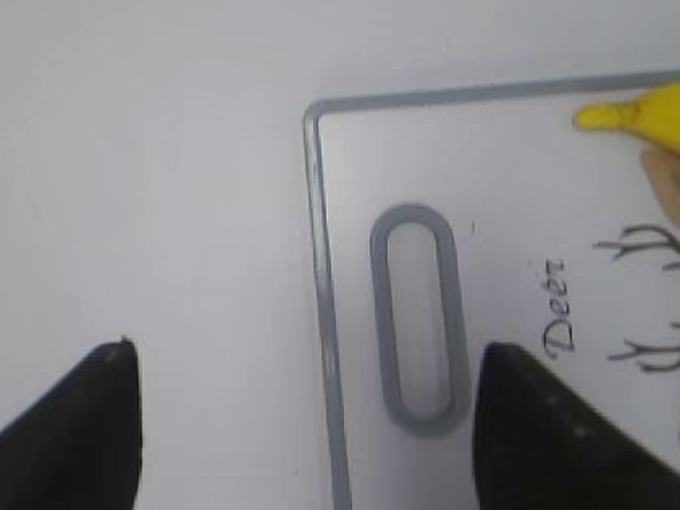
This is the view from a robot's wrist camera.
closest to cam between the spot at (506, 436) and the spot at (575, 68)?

The spot at (506, 436)

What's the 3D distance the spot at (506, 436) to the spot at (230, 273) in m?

0.292 m

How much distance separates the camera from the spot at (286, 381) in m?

0.390 m

